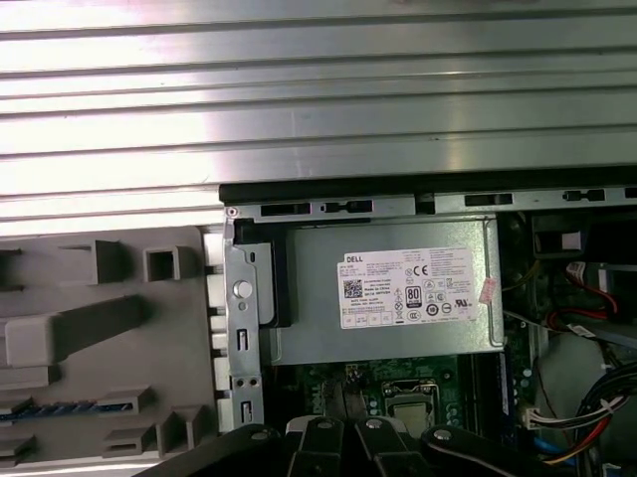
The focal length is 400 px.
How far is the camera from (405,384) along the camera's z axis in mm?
359

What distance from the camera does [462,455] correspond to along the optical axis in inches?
3.65

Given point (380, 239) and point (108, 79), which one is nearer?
point (380, 239)

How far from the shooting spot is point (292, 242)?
0.22 meters

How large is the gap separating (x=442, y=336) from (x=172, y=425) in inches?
10.15

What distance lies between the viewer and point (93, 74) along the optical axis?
0.38 metres

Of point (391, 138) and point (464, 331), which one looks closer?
point (464, 331)

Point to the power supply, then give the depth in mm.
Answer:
(388, 329), 222 mm

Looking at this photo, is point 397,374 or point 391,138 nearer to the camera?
point 397,374

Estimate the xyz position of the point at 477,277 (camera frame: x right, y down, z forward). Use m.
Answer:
(0.090, 0.020, 0.224)

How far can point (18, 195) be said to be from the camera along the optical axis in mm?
377

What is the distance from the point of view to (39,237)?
375 millimetres

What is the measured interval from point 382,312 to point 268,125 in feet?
0.78

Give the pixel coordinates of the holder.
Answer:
(101,318)

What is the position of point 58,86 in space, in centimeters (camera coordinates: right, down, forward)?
(-25.4, -15.2, 38.0)

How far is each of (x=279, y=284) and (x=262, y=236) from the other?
1.09 inches

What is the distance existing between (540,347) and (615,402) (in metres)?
0.07

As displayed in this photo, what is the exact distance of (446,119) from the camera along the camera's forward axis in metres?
0.39

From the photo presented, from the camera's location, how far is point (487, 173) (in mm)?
217
